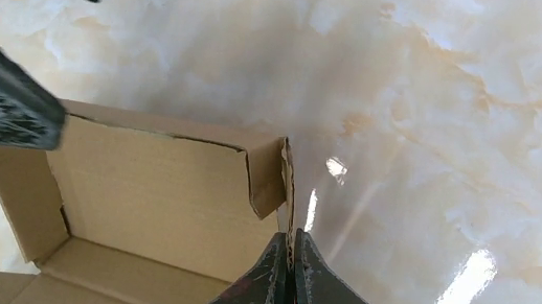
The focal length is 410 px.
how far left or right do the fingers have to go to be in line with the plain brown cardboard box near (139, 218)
2.9 inches left
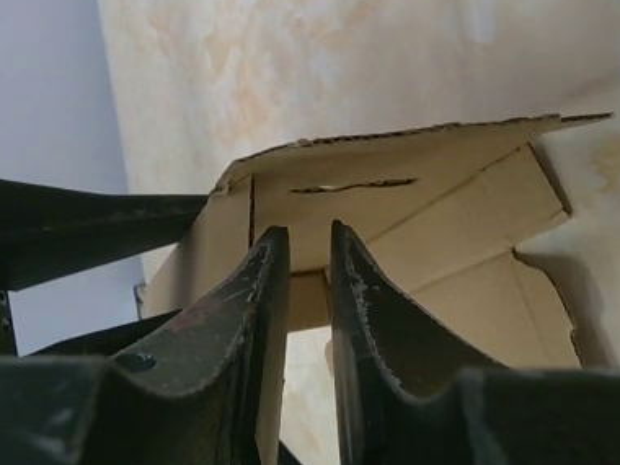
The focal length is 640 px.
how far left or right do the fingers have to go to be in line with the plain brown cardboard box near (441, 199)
1.6 inches right
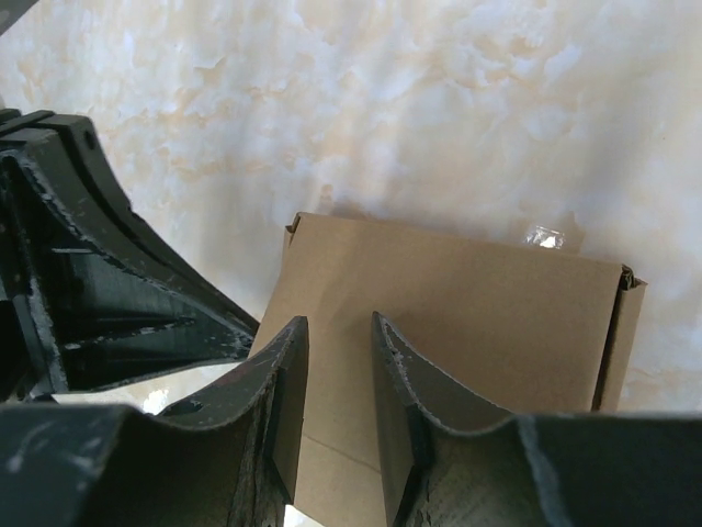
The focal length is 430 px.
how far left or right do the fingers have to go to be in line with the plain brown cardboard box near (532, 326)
2.3 inches right
